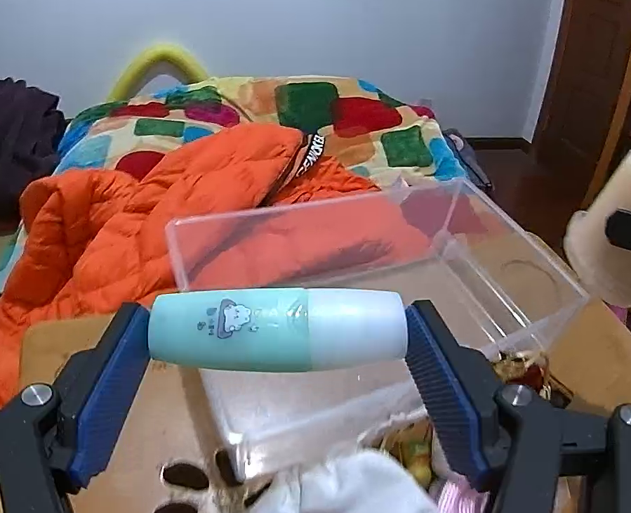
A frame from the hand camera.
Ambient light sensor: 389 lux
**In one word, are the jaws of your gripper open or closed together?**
Open

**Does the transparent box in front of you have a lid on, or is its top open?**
Its top is open

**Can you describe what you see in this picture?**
My gripper is holding a teal-and-white tube-shaped object above a clear plastic box on a brown surface, with an orange padded jacket and a colourful patterned cover behind it.

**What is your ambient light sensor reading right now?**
389 lux

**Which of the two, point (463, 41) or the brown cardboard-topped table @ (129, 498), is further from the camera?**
point (463, 41)

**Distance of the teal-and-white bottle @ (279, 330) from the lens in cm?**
10.8 cm

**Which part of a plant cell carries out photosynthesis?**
The chloroplast

